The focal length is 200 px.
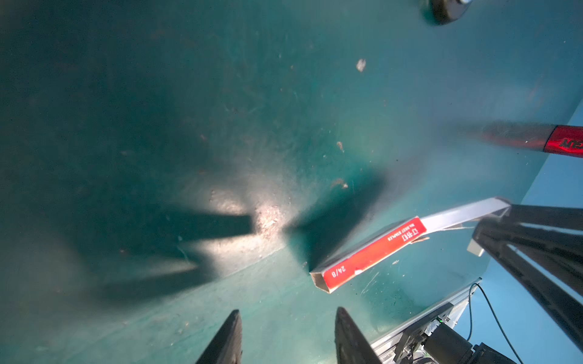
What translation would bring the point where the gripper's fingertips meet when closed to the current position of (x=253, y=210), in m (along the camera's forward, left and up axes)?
(0.009, 0.017, 0.042)

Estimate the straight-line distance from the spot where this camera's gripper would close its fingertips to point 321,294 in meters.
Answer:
0.083

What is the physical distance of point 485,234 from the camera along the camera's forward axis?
134mm

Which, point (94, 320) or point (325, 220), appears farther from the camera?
point (325, 220)

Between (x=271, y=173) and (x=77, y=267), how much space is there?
3.17 inches

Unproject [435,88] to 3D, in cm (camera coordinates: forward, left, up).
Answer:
(14.4, -10.4, 6.9)

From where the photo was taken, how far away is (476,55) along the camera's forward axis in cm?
15.7

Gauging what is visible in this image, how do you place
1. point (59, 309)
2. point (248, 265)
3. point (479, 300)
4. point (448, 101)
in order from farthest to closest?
point (479, 300) > point (448, 101) > point (248, 265) > point (59, 309)

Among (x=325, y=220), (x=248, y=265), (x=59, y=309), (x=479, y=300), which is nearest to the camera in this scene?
(x=59, y=309)

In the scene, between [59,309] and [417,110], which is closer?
[59,309]

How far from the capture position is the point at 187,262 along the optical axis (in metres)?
0.095

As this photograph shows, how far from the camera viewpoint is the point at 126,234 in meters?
0.078

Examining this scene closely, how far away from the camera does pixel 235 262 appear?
0.360ft

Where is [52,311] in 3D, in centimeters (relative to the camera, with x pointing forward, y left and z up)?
(7.4, 8.7, -4.1)

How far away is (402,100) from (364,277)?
147 millimetres

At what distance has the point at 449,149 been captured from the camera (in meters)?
0.191

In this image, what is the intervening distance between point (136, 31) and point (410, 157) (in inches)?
6.86

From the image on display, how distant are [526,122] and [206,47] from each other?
408mm

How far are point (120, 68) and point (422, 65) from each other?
0.157 meters

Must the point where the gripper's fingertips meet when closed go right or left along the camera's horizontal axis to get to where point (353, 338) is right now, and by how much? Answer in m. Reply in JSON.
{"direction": "right", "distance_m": 0.023}

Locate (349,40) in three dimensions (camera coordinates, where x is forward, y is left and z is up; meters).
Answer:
(0.097, -0.029, 0.067)

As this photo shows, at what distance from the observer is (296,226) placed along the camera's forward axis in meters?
0.123

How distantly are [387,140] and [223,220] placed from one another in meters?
0.116

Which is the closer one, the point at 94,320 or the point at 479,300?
the point at 94,320

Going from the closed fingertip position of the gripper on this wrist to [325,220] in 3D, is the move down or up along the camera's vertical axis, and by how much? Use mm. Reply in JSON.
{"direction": "up", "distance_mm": 33}

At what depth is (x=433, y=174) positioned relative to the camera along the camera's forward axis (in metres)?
0.192

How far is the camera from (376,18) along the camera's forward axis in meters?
0.100
